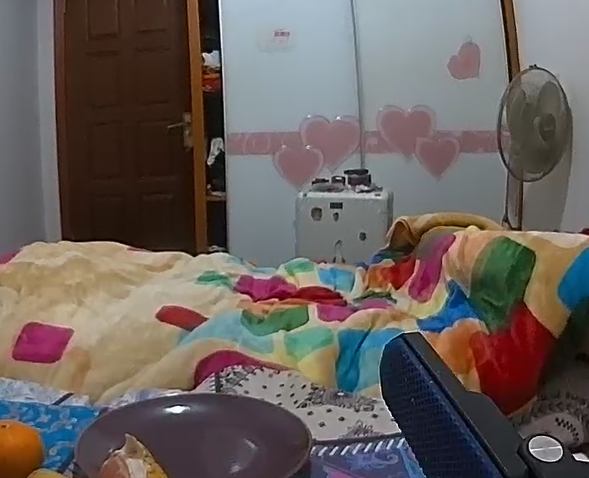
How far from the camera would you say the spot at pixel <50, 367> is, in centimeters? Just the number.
68.5
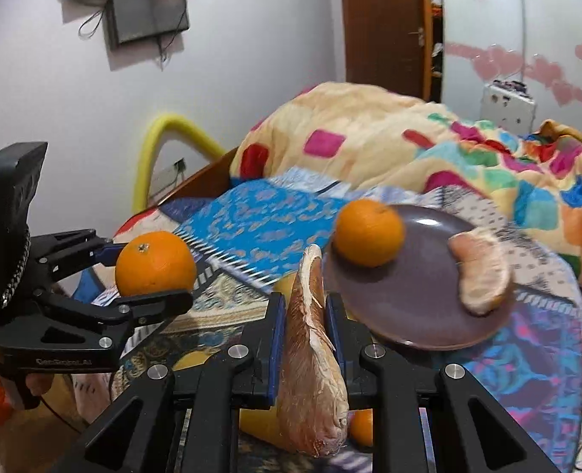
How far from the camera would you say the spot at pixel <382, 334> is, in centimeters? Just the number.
17.3
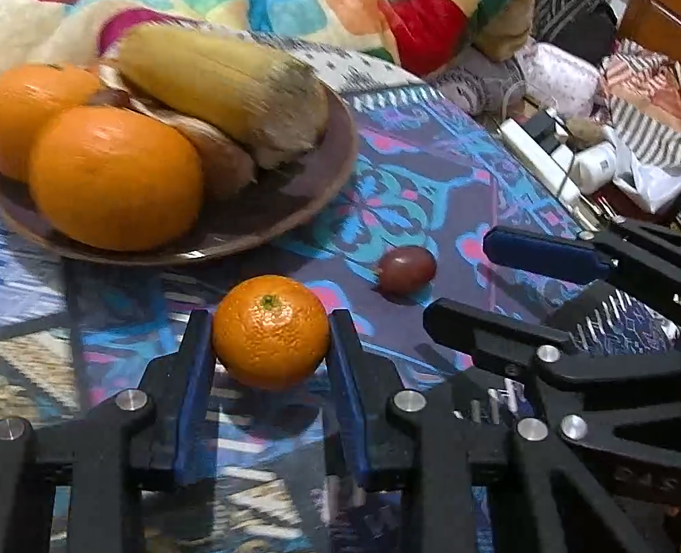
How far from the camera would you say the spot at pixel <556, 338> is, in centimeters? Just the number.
11.7
